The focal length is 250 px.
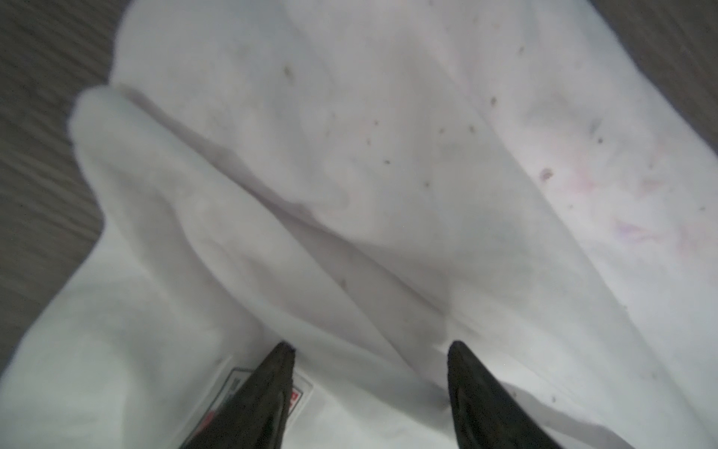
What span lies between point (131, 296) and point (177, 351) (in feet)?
0.079

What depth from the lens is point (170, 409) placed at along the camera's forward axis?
91 mm

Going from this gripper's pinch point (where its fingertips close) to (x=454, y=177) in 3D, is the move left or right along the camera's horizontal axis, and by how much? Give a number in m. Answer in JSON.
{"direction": "right", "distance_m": 0.035}

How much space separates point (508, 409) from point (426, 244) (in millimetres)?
53

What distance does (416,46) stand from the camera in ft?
0.292

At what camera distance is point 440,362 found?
0.111 meters

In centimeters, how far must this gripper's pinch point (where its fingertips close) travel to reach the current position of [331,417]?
3.6

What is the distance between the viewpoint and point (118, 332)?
87mm

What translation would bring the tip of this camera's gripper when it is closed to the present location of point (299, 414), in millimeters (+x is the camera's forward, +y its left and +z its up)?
(12, 27, -27)

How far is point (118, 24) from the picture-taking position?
0.076m

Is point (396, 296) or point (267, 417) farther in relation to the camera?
point (396, 296)

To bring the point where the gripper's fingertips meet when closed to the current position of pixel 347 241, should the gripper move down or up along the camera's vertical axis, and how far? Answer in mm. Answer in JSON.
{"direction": "up", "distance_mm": 42}

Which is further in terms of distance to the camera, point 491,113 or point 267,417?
point 491,113

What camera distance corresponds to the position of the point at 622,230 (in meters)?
0.109

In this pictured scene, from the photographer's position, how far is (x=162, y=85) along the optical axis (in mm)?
78

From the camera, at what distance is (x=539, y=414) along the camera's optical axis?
0.121m

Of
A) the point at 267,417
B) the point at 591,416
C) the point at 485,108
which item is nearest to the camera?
the point at 267,417

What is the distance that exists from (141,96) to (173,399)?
0.098 metres

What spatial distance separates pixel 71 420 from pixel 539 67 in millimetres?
207

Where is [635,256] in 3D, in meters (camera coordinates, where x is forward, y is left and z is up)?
(0.112, -0.121, -0.017)

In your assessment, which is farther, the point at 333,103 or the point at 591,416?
the point at 591,416

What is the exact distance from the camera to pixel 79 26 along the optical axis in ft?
0.244

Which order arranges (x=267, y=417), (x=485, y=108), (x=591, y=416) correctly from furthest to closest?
(x=591, y=416) > (x=485, y=108) > (x=267, y=417)

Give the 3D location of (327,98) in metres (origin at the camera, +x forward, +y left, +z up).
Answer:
(0.087, 0.013, 0.038)

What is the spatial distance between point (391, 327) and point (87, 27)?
0.455 feet

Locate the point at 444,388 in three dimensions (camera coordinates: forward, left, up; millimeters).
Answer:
(109, -34, -70)

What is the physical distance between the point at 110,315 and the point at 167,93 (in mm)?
73
